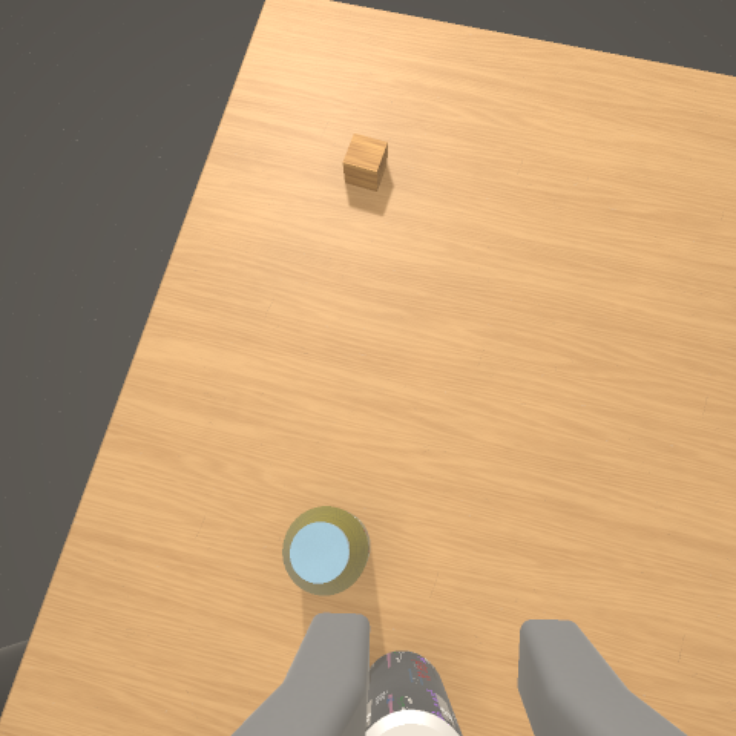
How far would my fingertips travel in a straight line to get to the bottle? Tell me briefly. Roughly 0.209 metres.
Which way should you move, and how far in each direction, so you point directly at the block? Tell me briefly. That's 0.028 metres left and 0.173 metres up.
In the left-right direction, how far is the surface at (580, 318) from the fingers? Tell me briefly. About 0.134 metres right, I think.
How far would my fingertips travel in a straight line to get to the can? Tell me briefly. It's 0.202 metres.
whats the distance to the surface at (466, 609) from the gripper fingers
Tell me briefly. About 0.312 metres straight-line.
Figure out whether the surface at (532, 391) lies left or right of the hand. Tell me briefly. Right for the surface at (532, 391).
How far into the scene is the block, counting from the camera? Tell me briefly. Close to 0.442 metres.
What is the depth gap between the gripper fingertips and the surface at (532, 391), along the approach direction only? Tell me briefly. 0.329 metres.
